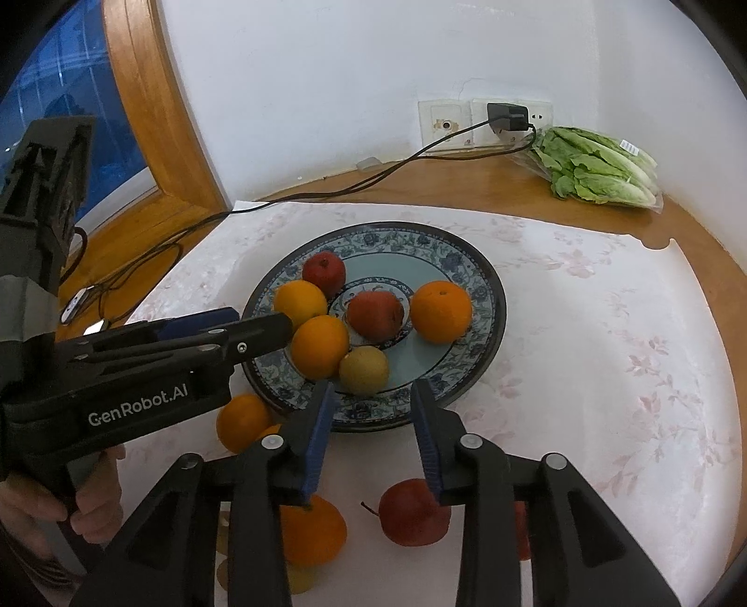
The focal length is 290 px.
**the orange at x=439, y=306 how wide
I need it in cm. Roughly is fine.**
about 3 cm

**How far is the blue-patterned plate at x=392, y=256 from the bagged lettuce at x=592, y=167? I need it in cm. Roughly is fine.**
about 29 cm

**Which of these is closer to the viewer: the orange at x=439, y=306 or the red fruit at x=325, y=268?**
the orange

